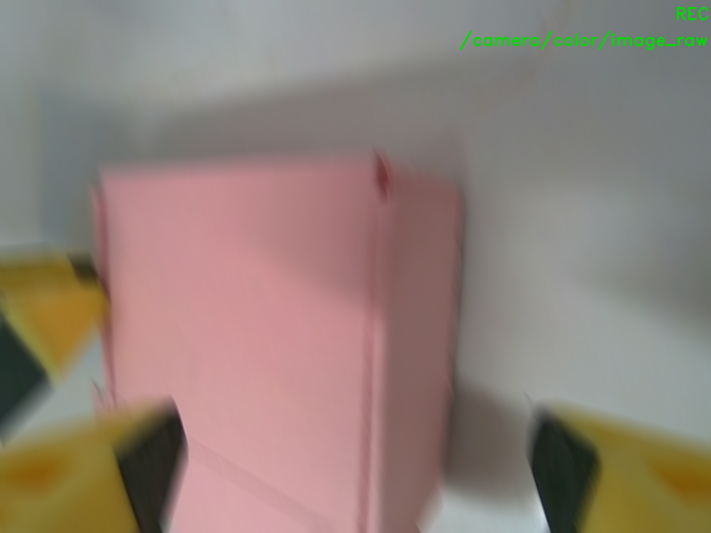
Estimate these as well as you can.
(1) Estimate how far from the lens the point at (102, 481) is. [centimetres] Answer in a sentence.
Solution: I'd say 6.5 cm.
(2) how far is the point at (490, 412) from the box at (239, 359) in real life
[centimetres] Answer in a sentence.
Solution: It's about 8.2 cm.
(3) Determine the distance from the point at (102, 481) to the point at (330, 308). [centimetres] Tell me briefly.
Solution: Close to 6.5 cm.
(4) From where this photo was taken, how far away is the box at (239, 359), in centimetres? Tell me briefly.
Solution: Approximately 14.5 cm.
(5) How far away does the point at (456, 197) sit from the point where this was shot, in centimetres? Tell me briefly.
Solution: Somewhere near 13.6 cm.
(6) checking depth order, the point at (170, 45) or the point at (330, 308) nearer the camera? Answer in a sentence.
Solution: The point at (330, 308) is closest.
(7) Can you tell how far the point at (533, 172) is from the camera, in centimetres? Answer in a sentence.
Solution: The camera is 12.9 cm from the point at (533, 172).
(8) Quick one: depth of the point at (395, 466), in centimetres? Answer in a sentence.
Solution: I'd estimate 12.3 cm.
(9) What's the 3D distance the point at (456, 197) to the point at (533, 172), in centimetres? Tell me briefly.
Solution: About 2.3 cm.
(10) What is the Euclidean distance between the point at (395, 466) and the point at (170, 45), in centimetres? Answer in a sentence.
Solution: It's about 21.3 cm.
